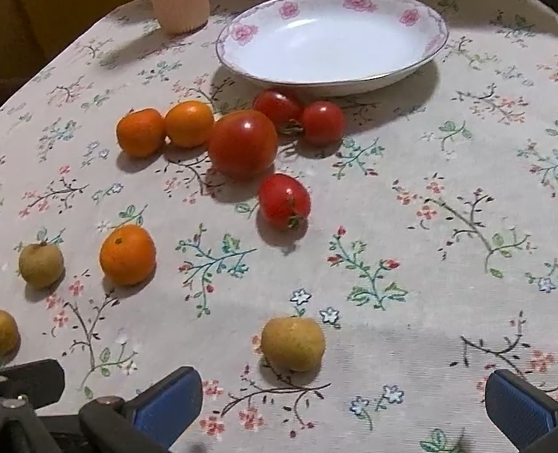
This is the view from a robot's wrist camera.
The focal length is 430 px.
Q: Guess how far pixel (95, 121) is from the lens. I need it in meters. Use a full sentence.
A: From the viewpoint of this photo, pixel (95, 121) is 0.344 meters away.
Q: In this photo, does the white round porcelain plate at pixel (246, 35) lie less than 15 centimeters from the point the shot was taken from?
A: No
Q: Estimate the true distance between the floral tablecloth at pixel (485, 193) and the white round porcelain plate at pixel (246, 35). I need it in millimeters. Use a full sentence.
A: The vector from the floral tablecloth at pixel (485, 193) to the white round porcelain plate at pixel (246, 35) has a length of 244 millimeters.
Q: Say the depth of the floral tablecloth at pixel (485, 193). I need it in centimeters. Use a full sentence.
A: The camera is separated from the floral tablecloth at pixel (485, 193) by 23.2 centimeters.
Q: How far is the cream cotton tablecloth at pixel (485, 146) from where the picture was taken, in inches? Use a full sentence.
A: The camera sees the cream cotton tablecloth at pixel (485, 146) at a depth of 10.0 inches.
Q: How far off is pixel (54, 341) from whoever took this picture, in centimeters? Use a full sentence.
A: Relative to the camera, pixel (54, 341) sits at a depth of 21.7 centimeters.
